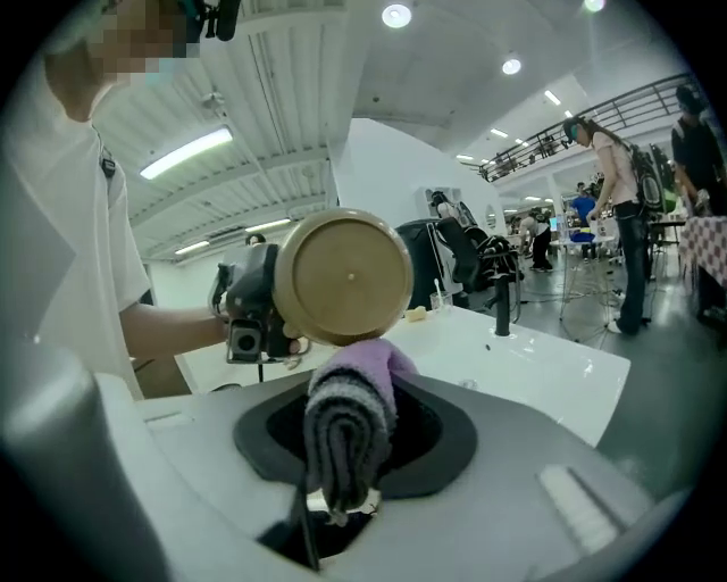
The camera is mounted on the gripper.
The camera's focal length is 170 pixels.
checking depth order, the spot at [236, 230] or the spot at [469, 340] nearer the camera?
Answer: spot at [469, 340]
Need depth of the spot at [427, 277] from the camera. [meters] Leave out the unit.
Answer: 1.63
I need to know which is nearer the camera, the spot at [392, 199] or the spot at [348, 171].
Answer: spot at [348, 171]
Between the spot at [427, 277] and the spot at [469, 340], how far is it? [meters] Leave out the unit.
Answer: 1.24
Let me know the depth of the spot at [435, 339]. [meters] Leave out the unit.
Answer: 0.52
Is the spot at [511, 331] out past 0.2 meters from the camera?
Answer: yes
